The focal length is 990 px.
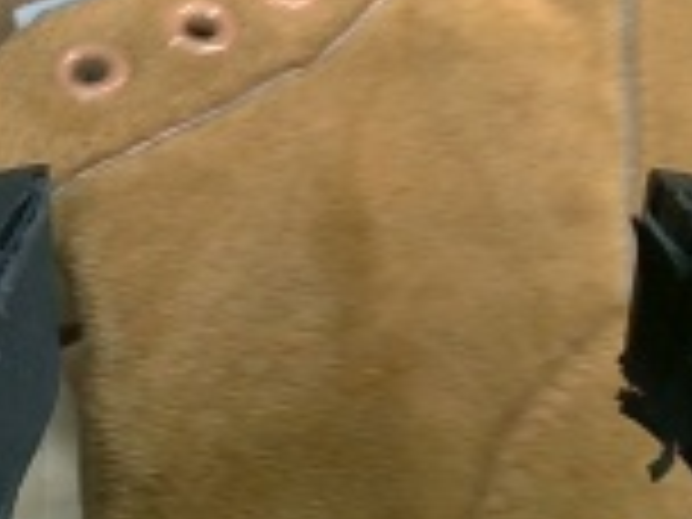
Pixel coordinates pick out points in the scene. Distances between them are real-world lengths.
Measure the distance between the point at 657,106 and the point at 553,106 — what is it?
0.67 inches

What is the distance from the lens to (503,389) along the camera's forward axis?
0.128m

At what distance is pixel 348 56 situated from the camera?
5.18 inches

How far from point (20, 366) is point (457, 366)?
0.060m

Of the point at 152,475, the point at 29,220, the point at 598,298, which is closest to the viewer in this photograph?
the point at 29,220

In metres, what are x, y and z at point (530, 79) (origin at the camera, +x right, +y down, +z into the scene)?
(0.025, -0.025, 0.138)

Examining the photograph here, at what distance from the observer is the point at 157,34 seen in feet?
0.418

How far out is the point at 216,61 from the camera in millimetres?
126

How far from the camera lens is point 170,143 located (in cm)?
12.0

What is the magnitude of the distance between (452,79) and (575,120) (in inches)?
0.71

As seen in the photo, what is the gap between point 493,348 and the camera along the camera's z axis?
5.03 inches

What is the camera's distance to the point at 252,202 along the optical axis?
0.121 m

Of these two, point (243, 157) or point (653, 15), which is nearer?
point (243, 157)

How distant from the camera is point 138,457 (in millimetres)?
112

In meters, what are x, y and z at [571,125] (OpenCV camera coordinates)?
(0.031, -0.019, 0.137)

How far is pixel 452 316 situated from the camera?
0.127 m

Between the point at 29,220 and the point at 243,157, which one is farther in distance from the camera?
the point at 243,157

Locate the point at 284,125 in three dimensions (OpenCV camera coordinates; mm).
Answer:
(-8, -17, 125)

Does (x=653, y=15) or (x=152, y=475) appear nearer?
(x=152, y=475)

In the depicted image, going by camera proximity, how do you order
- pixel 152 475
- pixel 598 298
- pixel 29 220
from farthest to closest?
1. pixel 598 298
2. pixel 152 475
3. pixel 29 220

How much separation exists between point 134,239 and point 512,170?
0.168 ft

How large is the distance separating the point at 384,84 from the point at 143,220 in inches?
1.50

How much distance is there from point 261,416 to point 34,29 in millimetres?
58
